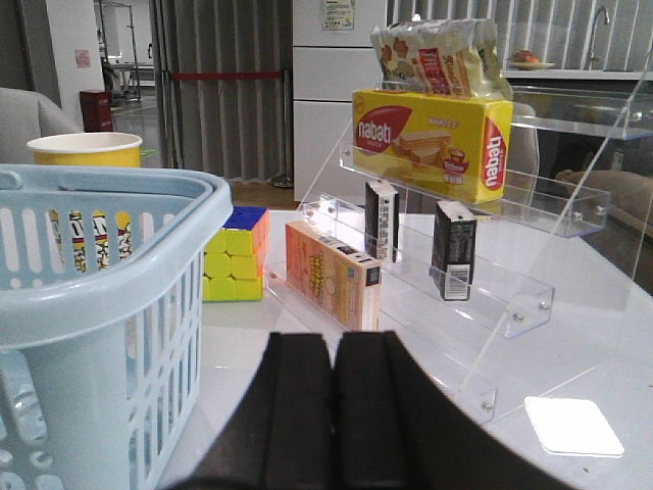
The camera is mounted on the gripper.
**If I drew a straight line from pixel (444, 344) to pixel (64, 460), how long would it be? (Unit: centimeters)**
They're about 36.2 centimeters apart.

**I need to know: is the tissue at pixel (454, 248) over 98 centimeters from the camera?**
No.

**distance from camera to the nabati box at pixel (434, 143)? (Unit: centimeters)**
Somewhere near 48.5 centimeters.

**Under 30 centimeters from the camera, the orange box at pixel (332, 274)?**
No.

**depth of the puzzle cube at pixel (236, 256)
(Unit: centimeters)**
I'd say 56.3 centimeters.

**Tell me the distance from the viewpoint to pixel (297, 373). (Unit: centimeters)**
Roughly 9.6 centimeters from the viewpoint.

